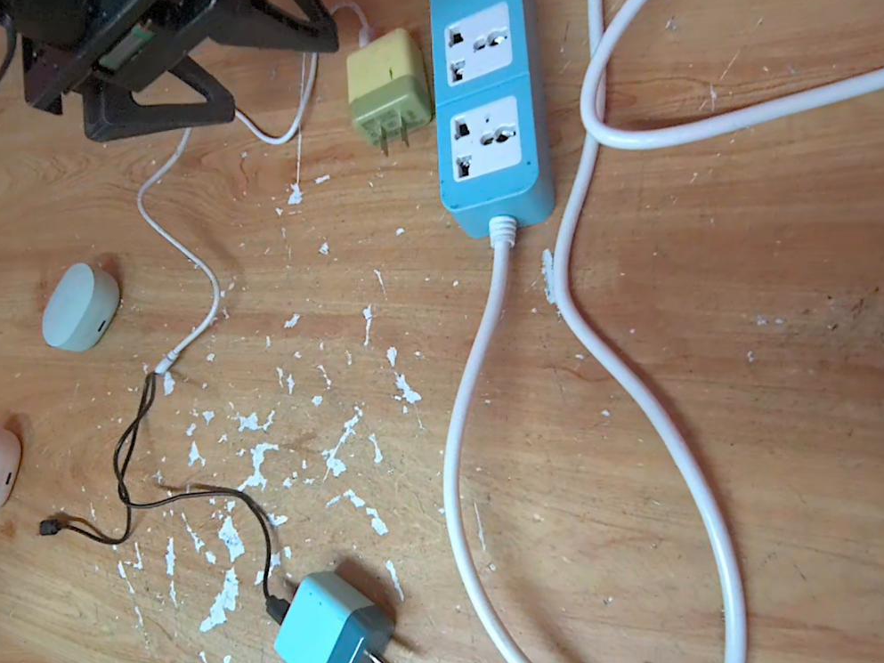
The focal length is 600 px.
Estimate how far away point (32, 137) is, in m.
0.525
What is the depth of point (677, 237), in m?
0.269
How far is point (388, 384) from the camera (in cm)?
32.1
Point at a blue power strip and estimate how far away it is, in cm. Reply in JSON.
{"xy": [493, 147], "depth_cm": 28.4}
